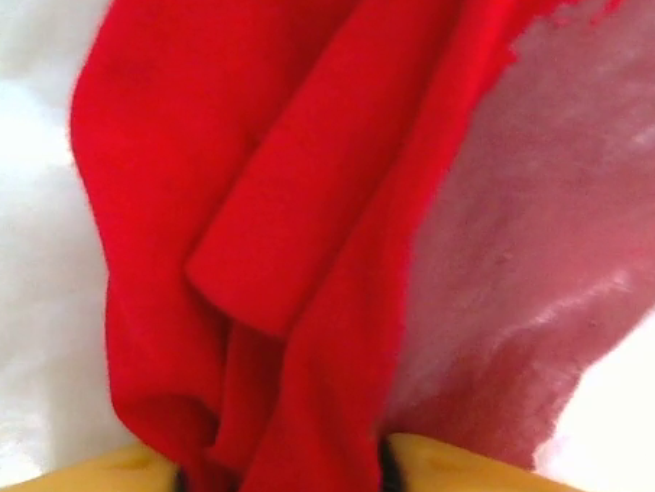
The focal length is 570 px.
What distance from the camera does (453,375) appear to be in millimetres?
93

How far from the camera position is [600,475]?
110 millimetres

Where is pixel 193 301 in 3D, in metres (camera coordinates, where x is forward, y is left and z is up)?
(0.081, 0.019, -0.008)

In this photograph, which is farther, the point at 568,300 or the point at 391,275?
the point at 568,300

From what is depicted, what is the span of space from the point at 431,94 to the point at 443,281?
0.094 feet

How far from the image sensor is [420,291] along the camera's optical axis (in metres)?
0.09

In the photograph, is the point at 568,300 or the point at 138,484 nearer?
the point at 138,484

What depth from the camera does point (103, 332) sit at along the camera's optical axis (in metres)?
0.08

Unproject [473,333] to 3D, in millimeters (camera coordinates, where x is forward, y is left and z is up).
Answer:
(92, -23, -14)

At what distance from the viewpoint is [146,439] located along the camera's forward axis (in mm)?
77

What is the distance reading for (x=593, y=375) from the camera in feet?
0.34

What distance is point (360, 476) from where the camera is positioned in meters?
0.07

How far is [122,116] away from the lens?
75 mm

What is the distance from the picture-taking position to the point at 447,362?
92mm

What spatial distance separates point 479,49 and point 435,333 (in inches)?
1.63

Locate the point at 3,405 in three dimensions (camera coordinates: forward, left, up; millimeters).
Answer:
(81, 48, -24)

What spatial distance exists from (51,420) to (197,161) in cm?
4.5

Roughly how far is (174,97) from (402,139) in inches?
1.24

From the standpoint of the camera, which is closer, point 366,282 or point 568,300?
point 366,282

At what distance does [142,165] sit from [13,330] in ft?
0.10
